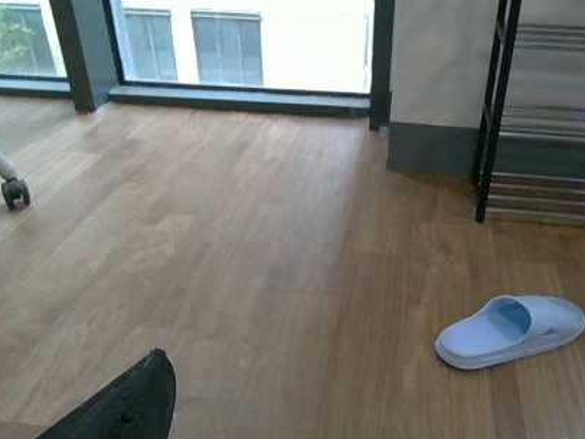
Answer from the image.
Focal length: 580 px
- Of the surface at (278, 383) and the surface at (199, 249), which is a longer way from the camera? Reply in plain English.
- The surface at (199, 249) is further away.
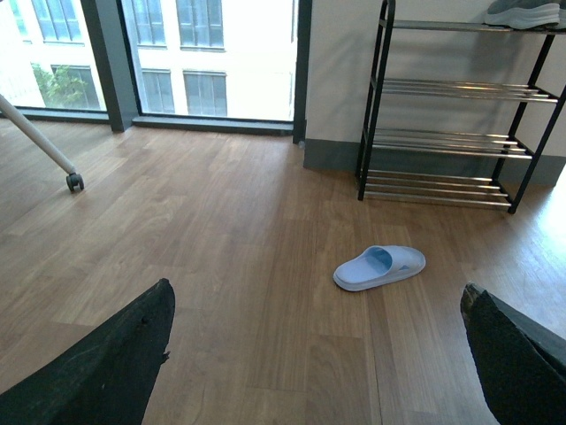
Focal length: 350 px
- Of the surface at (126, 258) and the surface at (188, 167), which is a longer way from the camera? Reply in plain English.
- The surface at (188, 167) is further away.
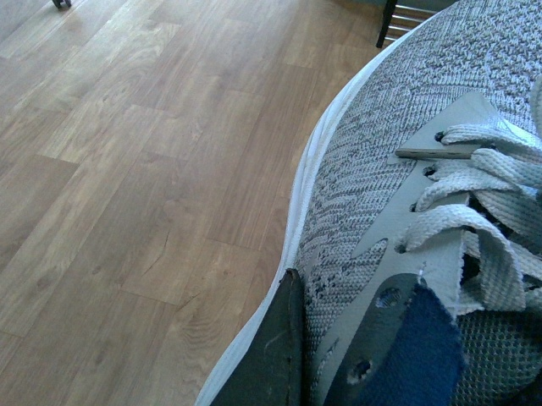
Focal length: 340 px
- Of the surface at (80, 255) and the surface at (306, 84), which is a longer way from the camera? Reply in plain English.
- The surface at (306, 84) is further away.
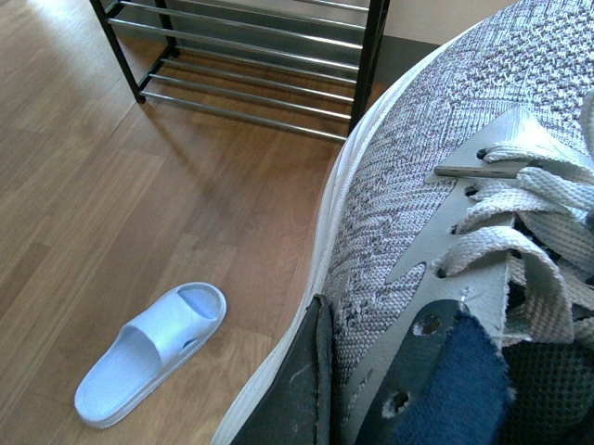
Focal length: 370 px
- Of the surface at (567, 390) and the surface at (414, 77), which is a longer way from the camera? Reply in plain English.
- The surface at (414, 77) is further away.
